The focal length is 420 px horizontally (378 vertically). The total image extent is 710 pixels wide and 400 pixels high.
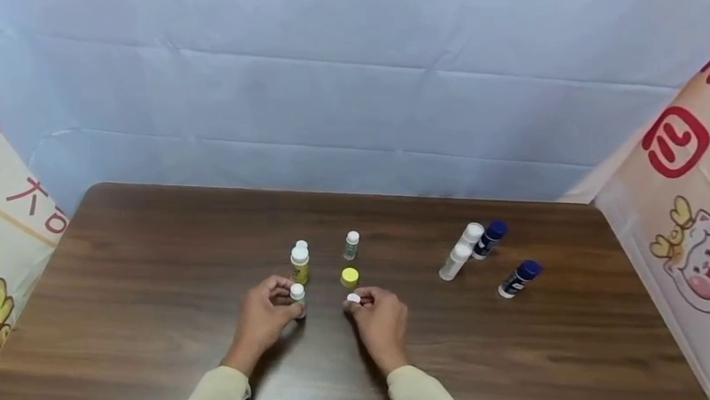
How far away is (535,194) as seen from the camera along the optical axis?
34.64 inches

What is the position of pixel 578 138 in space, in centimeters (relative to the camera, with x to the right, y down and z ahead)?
(34.9, -11.0, 71.3)

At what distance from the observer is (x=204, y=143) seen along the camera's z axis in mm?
721

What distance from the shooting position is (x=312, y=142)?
2.344 ft

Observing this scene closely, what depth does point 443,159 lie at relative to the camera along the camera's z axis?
764mm

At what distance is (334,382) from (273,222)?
0.359 metres

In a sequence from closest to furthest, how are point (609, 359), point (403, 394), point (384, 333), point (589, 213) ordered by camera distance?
point (403, 394) < point (384, 333) < point (609, 359) < point (589, 213)

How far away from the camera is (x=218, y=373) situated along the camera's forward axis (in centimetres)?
50.0

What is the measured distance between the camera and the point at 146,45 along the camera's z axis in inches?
20.34

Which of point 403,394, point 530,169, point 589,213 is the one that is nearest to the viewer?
point 403,394

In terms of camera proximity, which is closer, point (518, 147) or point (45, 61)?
point (45, 61)

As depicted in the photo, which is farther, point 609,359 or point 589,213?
point 589,213

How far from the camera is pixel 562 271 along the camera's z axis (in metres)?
0.802

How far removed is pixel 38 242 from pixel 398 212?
26.34 inches

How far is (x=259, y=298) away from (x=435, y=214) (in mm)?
432

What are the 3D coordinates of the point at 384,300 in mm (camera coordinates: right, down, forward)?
(39, 152, 613)

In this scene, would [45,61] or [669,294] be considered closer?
[45,61]

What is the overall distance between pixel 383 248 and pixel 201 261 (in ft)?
1.092

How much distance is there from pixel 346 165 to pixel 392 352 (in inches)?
14.26

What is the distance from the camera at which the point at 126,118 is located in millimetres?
659

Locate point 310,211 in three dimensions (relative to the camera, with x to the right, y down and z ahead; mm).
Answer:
(-95, 26, 885)

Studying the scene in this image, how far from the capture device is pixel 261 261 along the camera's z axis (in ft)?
2.534

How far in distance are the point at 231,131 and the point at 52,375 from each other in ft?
1.554
